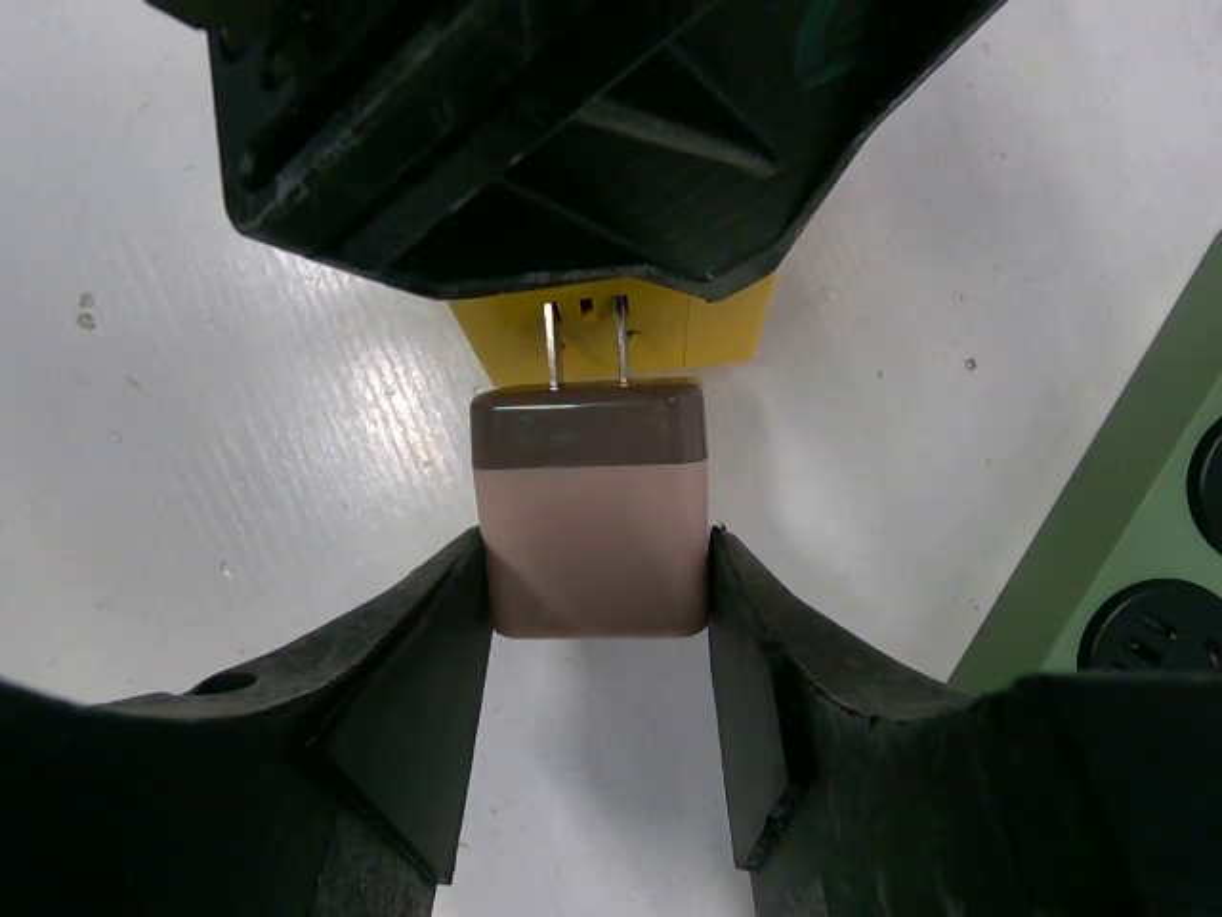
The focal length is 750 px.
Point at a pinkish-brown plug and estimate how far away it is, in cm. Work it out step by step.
Pixel: (594, 507)
Edge pixels: (476, 475), (705, 470)
Size in the image = sqrt((705 - 476)**2 + (475 - 470)**2) = 229 px
Real size ~ 4.0 cm
Depth = focal length * real size / size in the image = 750 * 4.0 / 229 = 13.1 cm
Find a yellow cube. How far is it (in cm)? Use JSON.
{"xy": [709, 327], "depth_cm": 14.6}
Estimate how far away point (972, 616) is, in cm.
18.9
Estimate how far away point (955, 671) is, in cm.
18.9
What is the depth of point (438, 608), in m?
0.104
